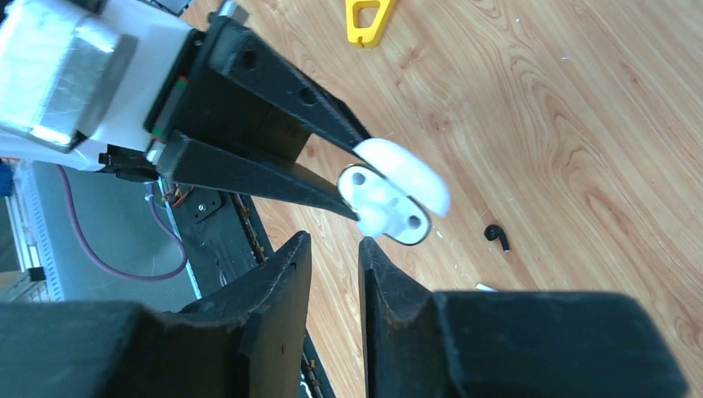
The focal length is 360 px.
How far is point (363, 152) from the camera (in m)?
0.167
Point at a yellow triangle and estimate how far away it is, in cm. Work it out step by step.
Position in the image: (365, 36)
Endpoints: (346, 23), (386, 23)
Size in pixels = 386 - 346 = 40 px
Physical size ≈ 5.0 cm
Distance from the camera = focal length · physical size / size in pixels = 360 · 5.0 / 40 = 45.0 cm
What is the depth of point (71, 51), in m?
0.098
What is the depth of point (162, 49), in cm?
14.3
